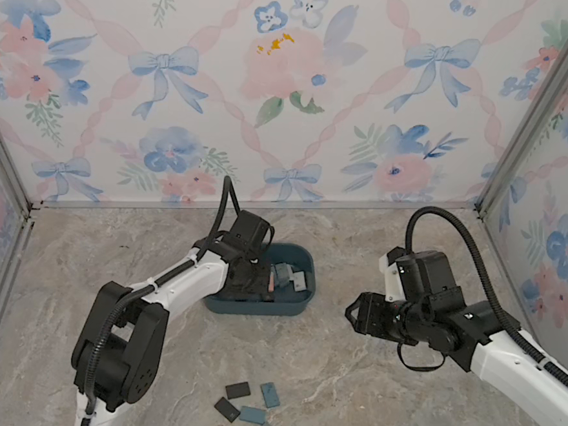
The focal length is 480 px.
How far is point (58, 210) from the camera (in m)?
1.224
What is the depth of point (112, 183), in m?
1.206
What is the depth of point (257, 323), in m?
1.013
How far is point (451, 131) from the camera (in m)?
1.098
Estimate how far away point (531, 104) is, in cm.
103.0
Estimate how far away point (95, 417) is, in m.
0.594
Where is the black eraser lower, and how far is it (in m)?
(224, 406), 0.900 m
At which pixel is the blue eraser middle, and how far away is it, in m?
(269, 390), 0.916 m
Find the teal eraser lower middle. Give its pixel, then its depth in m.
(259, 415), 0.895 m
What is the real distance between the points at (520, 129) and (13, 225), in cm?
122.3
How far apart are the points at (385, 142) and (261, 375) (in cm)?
61.0
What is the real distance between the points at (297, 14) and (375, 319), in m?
0.581
